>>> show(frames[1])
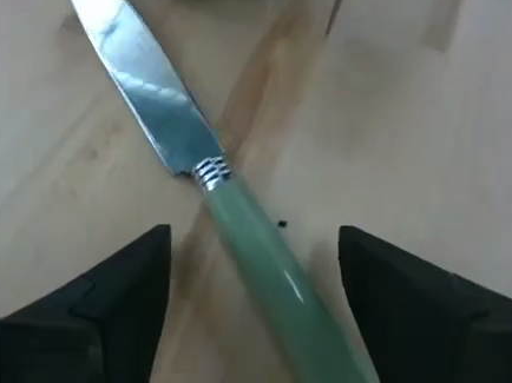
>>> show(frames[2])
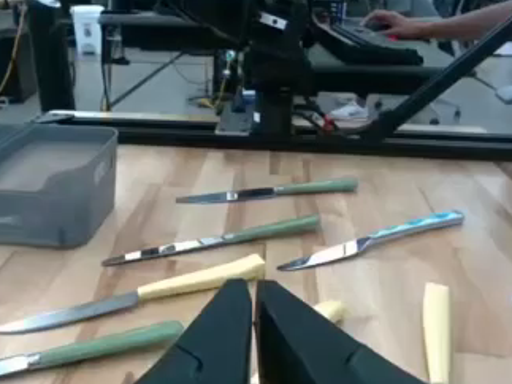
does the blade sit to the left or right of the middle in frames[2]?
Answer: left
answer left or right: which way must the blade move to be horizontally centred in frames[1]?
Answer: right
